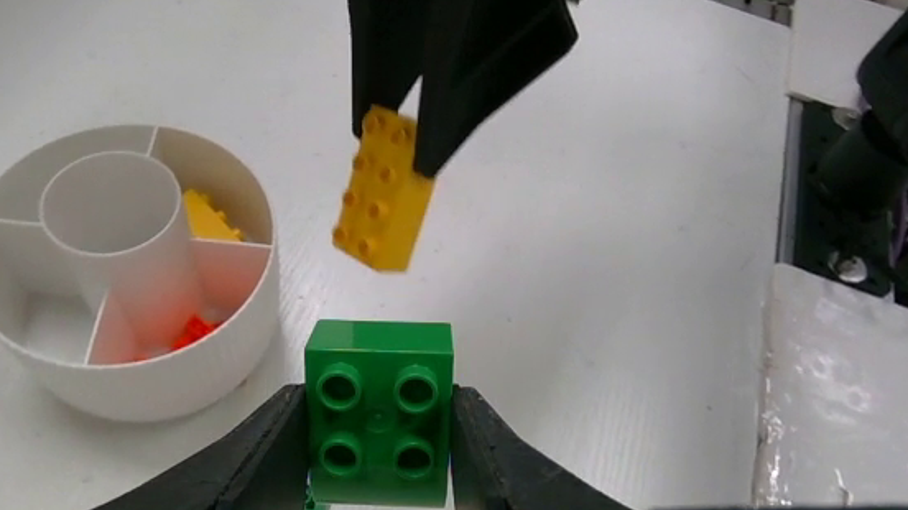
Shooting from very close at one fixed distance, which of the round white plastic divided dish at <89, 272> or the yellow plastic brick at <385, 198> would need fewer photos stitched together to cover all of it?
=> the yellow plastic brick
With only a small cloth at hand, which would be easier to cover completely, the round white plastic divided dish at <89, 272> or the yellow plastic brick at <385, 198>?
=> the yellow plastic brick
